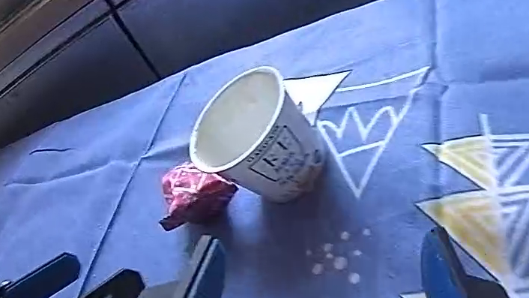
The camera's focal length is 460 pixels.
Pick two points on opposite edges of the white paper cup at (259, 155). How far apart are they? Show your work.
Real size ≈ 8.0 cm
Edges: (219, 91), (288, 200)
Size in pixels = sqrt((288 - 219)^2 + (200 - 91)^2) = 129 px
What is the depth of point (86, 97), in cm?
70.2
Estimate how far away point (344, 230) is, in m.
0.246
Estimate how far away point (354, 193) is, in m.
0.255
